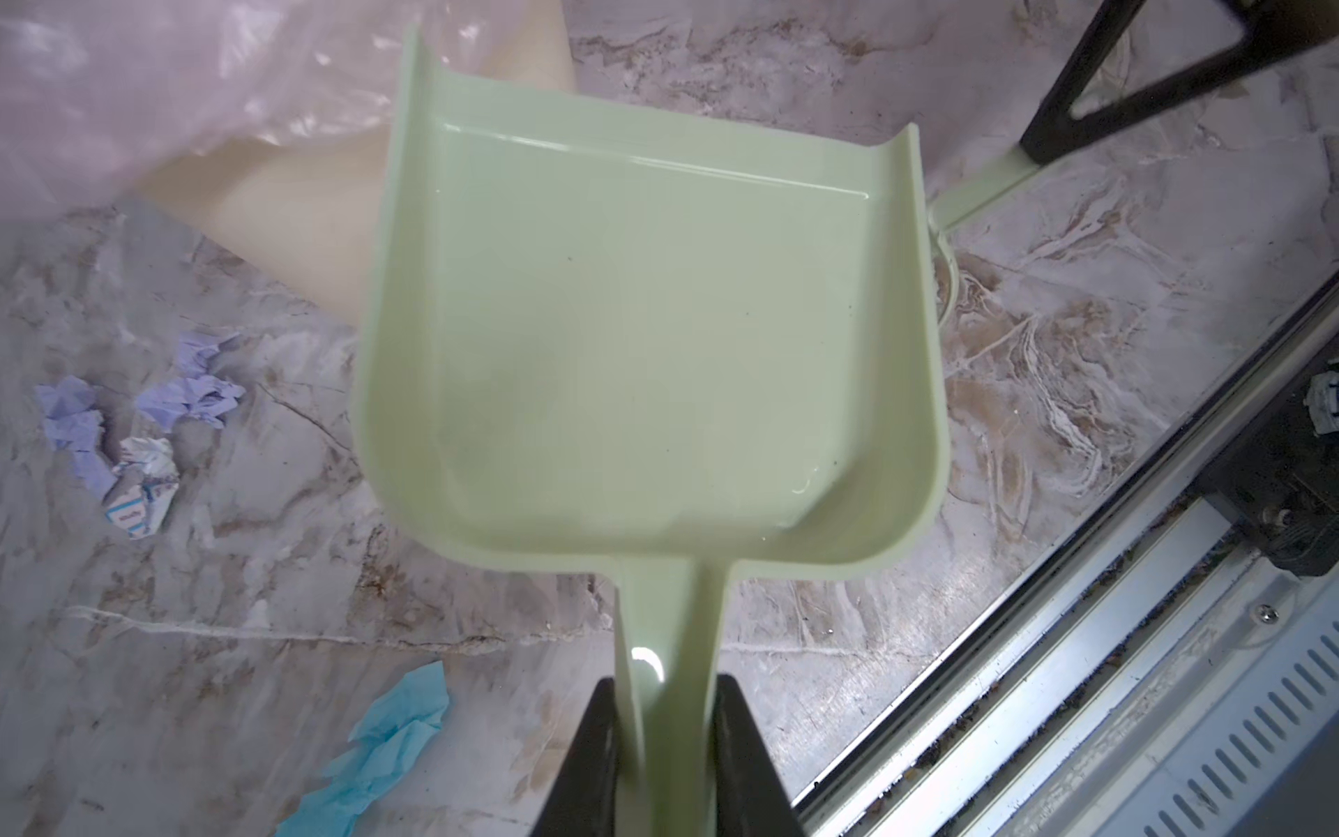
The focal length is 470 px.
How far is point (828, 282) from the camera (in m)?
0.12
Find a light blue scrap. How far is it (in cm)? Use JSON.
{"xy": [391, 740], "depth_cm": 26.8}
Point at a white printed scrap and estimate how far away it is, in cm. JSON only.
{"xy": [141, 492], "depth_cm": 31.1}
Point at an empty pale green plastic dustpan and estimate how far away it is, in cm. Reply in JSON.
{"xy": [653, 326], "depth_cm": 11.7}
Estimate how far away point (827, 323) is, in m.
0.12
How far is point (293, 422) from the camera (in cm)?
33.1
